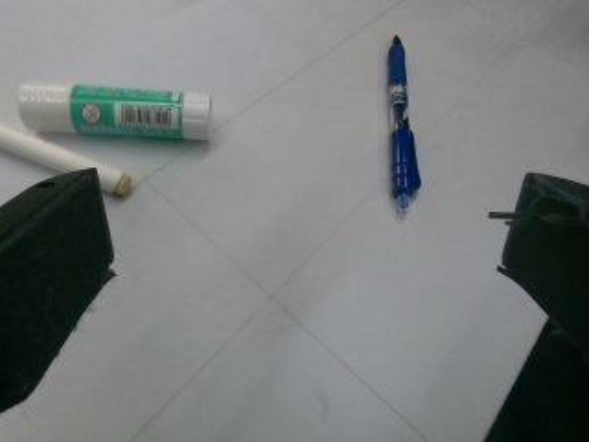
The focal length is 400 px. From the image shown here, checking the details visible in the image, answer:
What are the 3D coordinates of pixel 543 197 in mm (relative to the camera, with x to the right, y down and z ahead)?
(48, -4, 79)

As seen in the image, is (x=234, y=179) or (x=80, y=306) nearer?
(x=80, y=306)

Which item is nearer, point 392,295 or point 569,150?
point 392,295

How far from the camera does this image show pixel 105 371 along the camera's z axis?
6.38 inches

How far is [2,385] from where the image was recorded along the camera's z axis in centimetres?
6.0

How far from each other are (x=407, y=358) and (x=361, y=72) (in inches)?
7.46

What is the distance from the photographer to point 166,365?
0.17 m

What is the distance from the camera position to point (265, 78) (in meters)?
0.26

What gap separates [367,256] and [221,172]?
9.1cm

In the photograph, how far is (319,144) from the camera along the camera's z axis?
239 millimetres

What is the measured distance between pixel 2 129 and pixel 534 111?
1.092 feet

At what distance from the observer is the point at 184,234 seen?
0.649 feet

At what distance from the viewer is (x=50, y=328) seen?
69mm

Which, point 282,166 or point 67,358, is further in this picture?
point 282,166

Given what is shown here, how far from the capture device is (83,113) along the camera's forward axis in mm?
200

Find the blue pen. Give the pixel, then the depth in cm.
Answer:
[398,129], 24.3 cm

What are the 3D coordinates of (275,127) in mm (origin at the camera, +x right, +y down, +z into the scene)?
(-12, -56, 241)

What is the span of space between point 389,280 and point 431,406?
0.193 ft
